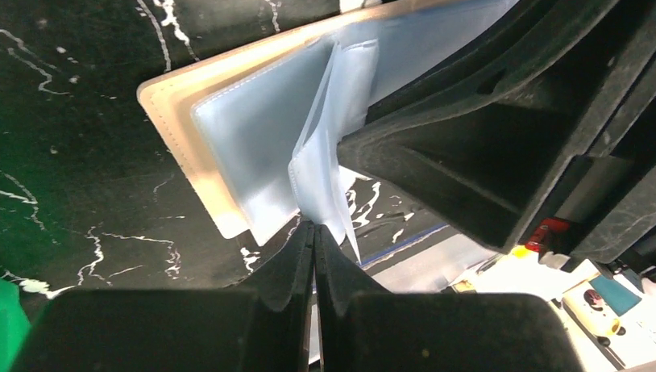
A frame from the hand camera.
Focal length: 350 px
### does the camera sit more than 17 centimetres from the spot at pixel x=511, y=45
no

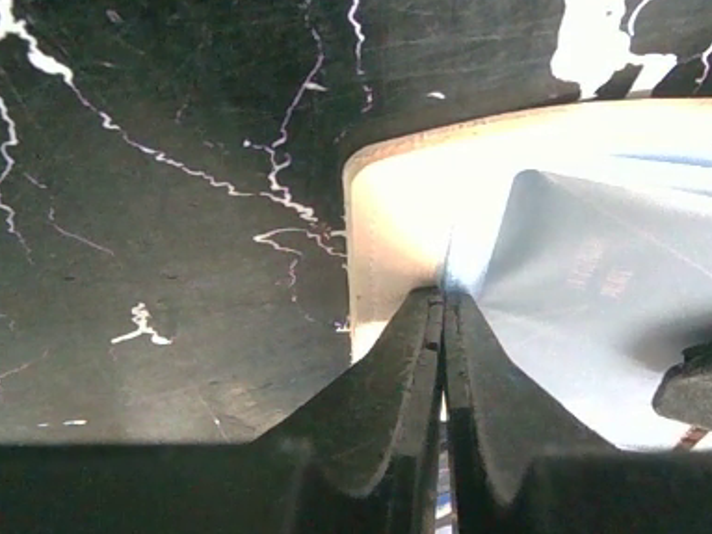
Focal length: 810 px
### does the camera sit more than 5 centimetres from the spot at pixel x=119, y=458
no

